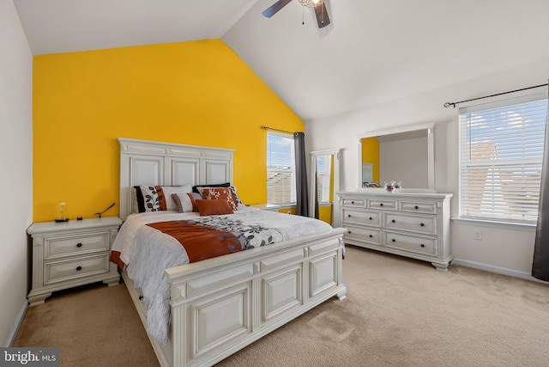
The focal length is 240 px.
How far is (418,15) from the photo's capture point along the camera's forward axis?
2.67m

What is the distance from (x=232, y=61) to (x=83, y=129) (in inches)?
97.2

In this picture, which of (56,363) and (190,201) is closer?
(56,363)

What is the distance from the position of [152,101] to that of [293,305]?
10.1 ft

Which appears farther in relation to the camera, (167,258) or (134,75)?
(134,75)

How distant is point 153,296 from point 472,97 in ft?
13.3

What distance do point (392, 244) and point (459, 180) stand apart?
124cm

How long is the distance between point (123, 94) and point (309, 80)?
278 centimetres

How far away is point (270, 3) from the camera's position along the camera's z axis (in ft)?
10.2

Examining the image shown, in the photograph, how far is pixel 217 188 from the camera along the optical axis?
3.30 m

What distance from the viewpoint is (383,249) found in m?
3.61

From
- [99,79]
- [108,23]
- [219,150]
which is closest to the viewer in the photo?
[108,23]

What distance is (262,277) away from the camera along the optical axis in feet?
5.64

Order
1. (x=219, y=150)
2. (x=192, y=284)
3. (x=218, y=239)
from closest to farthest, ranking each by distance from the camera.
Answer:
(x=192, y=284)
(x=218, y=239)
(x=219, y=150)

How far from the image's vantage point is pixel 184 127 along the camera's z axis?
11.8ft

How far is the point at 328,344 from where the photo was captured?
1685mm

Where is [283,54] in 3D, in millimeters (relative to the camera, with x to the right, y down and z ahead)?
(142, -2028, 3846)

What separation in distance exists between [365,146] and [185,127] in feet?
9.71

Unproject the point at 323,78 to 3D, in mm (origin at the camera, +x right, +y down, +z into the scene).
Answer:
(802, -1701, 3967)

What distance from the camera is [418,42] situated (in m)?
2.94

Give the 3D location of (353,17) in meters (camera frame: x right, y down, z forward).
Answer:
(0.96, -2.00, 2.94)

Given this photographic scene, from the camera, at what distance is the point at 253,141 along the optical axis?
14.5 feet

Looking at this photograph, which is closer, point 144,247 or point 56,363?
point 56,363
